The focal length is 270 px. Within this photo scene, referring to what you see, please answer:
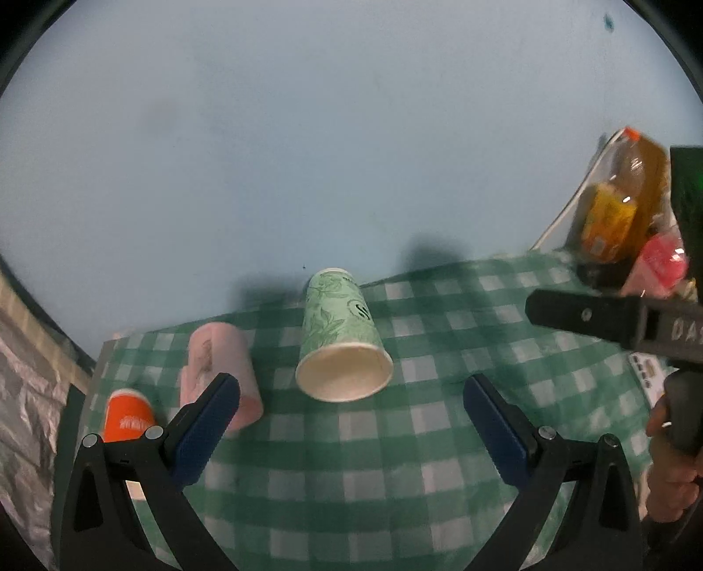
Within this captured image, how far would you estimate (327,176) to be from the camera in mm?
259

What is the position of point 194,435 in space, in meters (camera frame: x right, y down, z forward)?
(-0.049, 0.044, 0.067)

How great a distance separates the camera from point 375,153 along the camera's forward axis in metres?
0.249

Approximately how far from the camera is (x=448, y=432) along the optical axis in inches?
8.43

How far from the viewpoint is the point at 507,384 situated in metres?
0.237

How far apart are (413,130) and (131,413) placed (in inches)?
16.28

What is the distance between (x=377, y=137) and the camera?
23.6 centimetres

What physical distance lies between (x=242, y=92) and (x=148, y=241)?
0.673 ft

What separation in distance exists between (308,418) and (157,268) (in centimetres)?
26.4

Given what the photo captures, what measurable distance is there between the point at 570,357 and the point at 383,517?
0.274 m

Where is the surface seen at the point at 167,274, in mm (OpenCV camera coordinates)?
(-240, -29, 297)

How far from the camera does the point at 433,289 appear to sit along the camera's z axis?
0.346 meters

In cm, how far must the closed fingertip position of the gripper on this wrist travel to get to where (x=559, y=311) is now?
10.3

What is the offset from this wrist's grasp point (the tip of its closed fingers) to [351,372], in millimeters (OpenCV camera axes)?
(2, 32, 100)

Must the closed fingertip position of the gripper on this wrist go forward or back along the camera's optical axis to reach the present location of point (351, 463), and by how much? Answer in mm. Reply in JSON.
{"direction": "forward", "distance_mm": 74}

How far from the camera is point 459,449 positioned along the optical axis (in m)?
0.201

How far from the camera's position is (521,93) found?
199 millimetres

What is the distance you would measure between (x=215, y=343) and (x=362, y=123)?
0.255 m

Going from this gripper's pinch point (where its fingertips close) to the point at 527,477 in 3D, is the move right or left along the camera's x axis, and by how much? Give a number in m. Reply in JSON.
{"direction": "right", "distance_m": 0.049}

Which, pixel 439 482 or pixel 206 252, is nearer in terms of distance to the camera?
pixel 439 482

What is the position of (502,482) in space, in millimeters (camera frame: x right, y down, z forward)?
(136, 165, 168)

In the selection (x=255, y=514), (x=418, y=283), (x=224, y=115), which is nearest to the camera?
(x=255, y=514)

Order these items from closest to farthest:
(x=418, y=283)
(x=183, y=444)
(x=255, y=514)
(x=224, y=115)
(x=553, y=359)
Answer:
(x=183, y=444)
(x=255, y=514)
(x=224, y=115)
(x=553, y=359)
(x=418, y=283)

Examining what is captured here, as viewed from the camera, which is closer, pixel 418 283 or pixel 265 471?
pixel 265 471

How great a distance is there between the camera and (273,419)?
23.9cm

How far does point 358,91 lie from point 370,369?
25.7 centimetres

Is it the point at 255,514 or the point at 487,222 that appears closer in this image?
the point at 255,514
